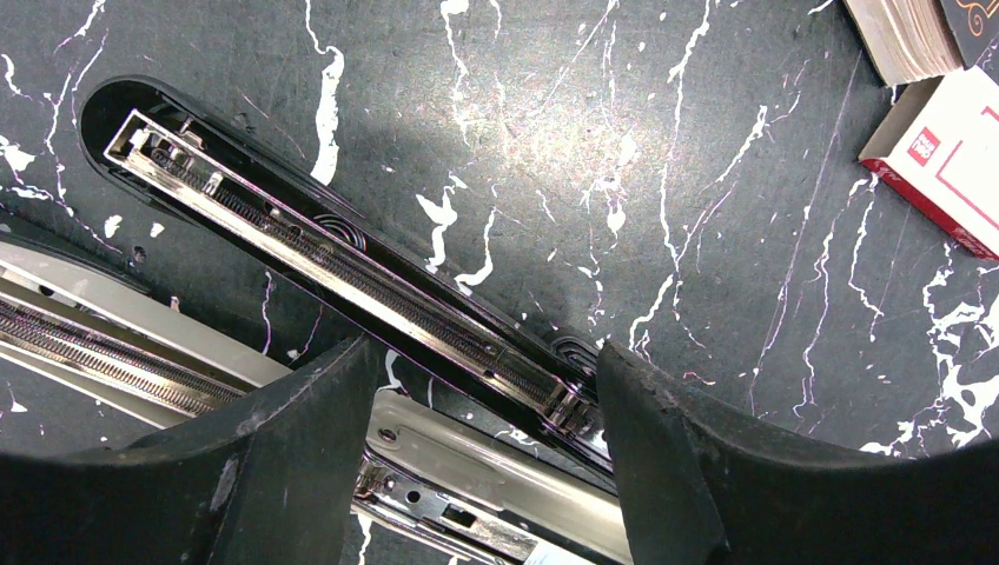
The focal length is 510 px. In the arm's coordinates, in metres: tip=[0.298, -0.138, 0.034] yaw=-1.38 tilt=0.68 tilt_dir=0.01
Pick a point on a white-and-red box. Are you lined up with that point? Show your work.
White-and-red box: pixel (931, 152)
Where the gripper would land if lowered vertically: (482, 347)
Error right in the picture ≈ 0.147 m
Error up in the picture ≈ 0.058 m
Picture right, in the arm's axes = (cos(yaw), sin(yaw)) = (cos(-1.38), sin(-1.38)) = (0.190, -0.982)
Picture up, in the arm's axes = (-sin(yaw), cos(yaw)) = (0.982, 0.190)
Move = error right × picture right + error up × picture up = 0.147 × (0.190, -0.982) + 0.058 × (0.982, 0.190) = (0.085, -0.133) m
New position = tip + move = (0.298, -0.138) + (0.085, -0.133) = (0.383, -0.271) m
Length of the move = √(0.085² + (-0.133)²) = 0.158 m
Lined up (within 0.02 m)? 0.158 ≥ 0.02, so no
